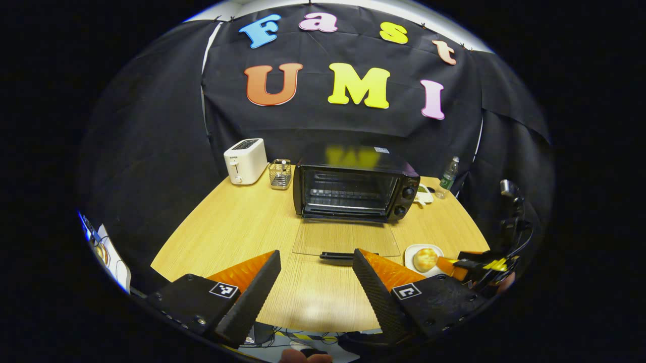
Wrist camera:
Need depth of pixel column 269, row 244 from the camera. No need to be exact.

Around 37 centimetres.

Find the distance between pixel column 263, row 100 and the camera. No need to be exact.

Around 69 centimetres.

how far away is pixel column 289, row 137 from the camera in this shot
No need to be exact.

Around 80 centimetres.

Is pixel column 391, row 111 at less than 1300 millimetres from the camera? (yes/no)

Yes.

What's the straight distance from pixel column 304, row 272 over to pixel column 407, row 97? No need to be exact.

Around 99 centimetres.

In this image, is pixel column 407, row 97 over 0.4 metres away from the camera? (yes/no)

Yes.

